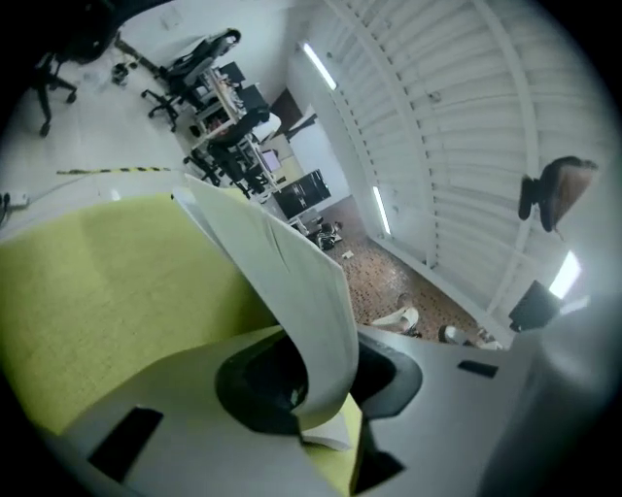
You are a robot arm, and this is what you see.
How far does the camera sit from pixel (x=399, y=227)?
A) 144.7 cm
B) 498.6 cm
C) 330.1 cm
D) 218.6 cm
C)

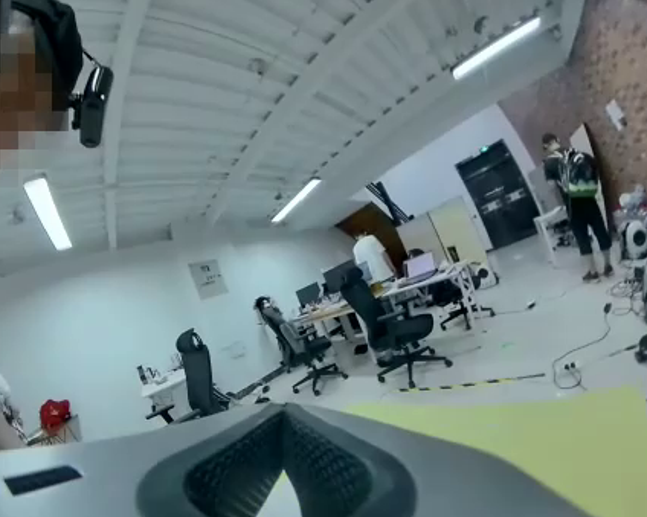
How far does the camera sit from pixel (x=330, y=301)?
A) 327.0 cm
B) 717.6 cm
A)

